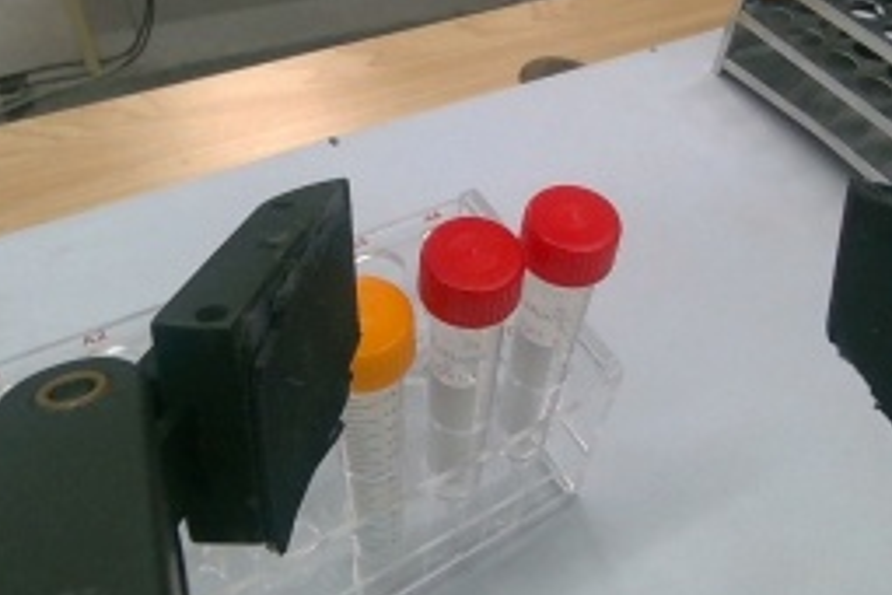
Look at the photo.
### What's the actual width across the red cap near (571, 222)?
0.8 in.

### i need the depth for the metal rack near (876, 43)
13.6 in.

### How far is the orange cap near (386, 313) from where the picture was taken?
5.7 in.

